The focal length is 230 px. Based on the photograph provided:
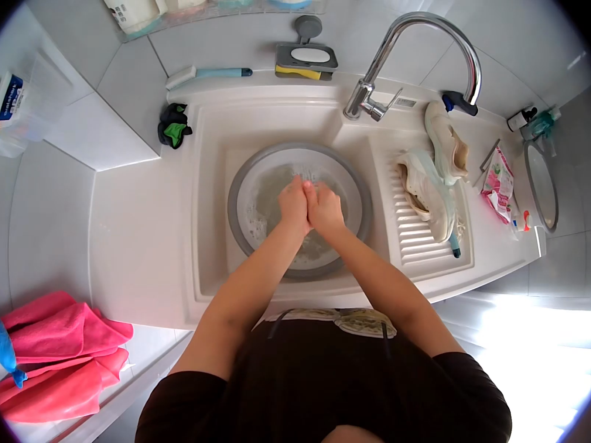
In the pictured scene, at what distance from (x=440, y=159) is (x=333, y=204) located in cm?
39.8

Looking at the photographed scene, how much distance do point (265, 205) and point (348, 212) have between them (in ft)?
0.804

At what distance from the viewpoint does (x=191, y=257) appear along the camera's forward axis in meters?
0.447

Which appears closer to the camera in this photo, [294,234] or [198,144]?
[294,234]

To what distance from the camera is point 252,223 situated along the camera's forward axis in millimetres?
625

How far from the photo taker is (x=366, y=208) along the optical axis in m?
0.602

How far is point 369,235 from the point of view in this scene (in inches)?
23.01

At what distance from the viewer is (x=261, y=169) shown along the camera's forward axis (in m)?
0.651

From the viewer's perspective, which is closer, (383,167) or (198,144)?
(198,144)

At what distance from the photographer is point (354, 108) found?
0.520 metres

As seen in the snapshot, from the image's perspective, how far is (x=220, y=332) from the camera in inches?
10.75

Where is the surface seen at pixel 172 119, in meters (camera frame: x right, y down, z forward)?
(-0.292, -0.246, 0.448)

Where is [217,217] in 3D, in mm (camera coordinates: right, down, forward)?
(-217, -10, 608)

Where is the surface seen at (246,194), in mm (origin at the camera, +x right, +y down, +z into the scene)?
(-138, -78, 630)

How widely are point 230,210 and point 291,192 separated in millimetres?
210

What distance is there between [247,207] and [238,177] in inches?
3.56

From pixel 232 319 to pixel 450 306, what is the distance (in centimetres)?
156.2

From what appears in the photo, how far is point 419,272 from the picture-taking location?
53.5 cm

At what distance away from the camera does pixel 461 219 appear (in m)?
0.552

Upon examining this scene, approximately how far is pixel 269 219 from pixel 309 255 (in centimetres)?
15.1
